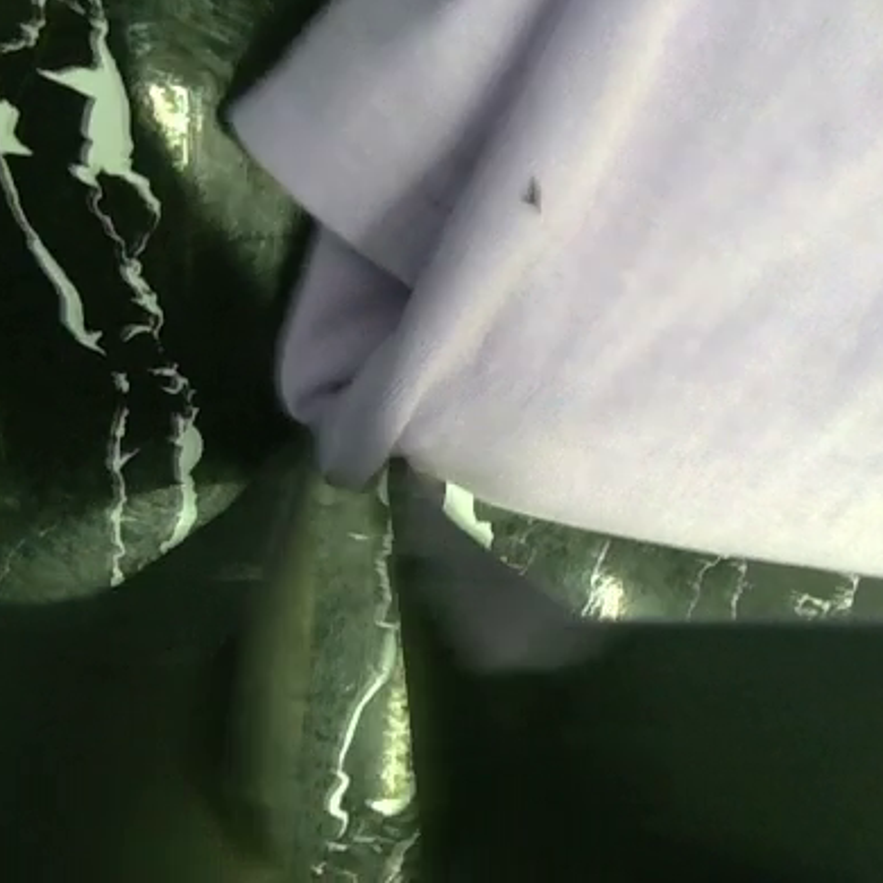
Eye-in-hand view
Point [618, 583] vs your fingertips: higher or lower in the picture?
Lower
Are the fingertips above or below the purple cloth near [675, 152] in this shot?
Below
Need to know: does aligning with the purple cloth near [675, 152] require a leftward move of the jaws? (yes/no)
No
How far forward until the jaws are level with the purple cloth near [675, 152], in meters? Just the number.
0.031
